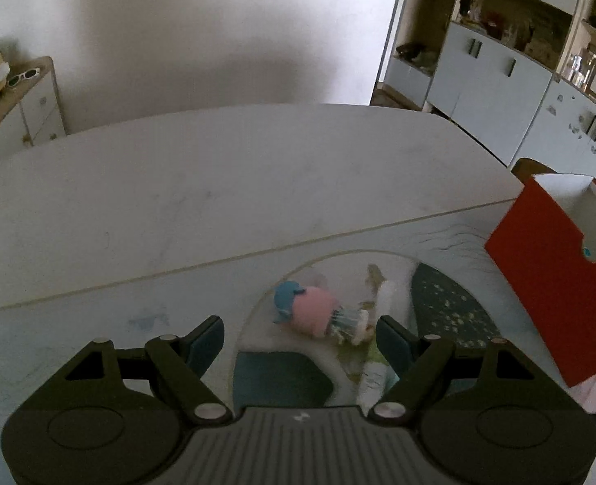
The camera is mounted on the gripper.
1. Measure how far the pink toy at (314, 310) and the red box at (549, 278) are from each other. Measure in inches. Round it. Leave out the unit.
9
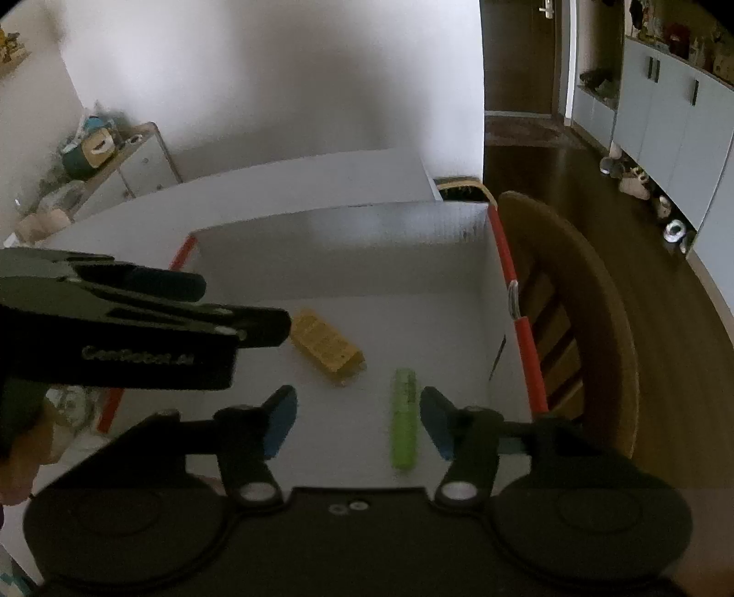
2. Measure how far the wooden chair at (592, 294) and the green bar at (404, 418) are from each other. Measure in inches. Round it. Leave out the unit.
8
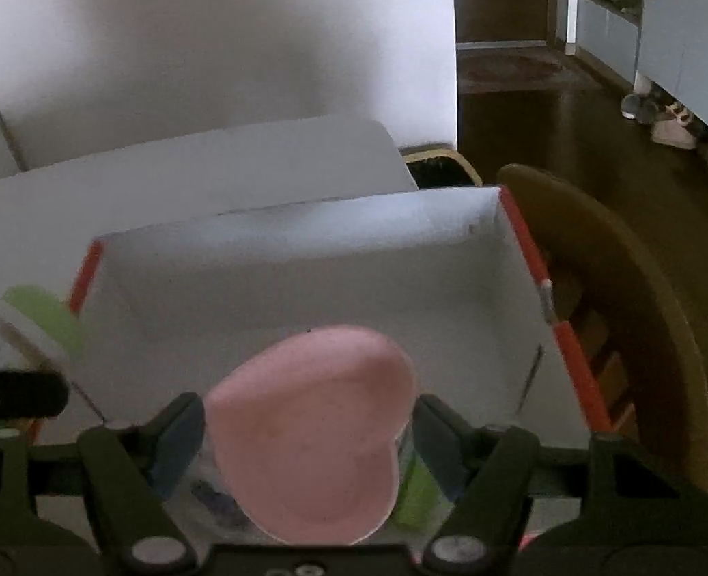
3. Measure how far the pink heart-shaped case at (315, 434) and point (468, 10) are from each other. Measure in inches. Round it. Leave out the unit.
115
